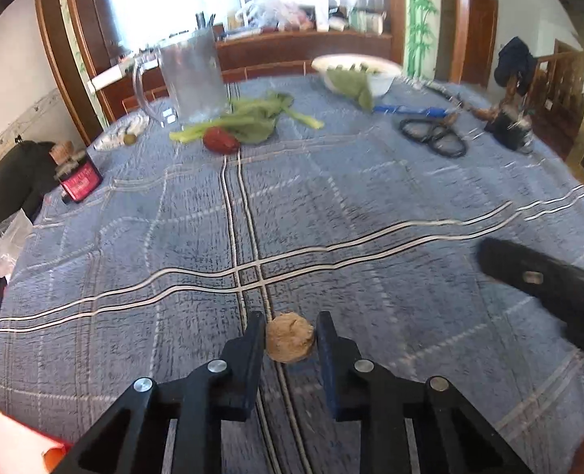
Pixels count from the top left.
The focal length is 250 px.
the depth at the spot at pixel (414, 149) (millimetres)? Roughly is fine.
The estimated depth of the spot at pixel (414, 149) from the camera is 249 millimetres.
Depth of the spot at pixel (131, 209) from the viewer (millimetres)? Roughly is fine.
The camera sees the spot at pixel (131, 209) at a depth of 219 millimetres.
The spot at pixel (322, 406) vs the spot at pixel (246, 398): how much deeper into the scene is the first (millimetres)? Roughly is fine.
Behind the spot at pixel (246, 398), at a greater camera distance, sits the spot at pixel (322, 406), by 44 millimetres.
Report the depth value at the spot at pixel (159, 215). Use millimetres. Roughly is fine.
Relative to the camera, the spot at pixel (159, 215) sits at a depth of 208 millimetres.
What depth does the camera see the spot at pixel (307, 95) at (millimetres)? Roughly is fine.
From the lens, the spot at pixel (307, 95) is about 362 millimetres away.
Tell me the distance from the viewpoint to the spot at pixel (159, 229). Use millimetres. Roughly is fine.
The spot at pixel (159, 229) has a depth from the camera of 195 millimetres.
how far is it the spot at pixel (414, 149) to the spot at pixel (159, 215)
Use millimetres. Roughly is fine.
The distance from the spot at pixel (414, 149) to the spot at pixel (159, 215) is 274 millimetres.
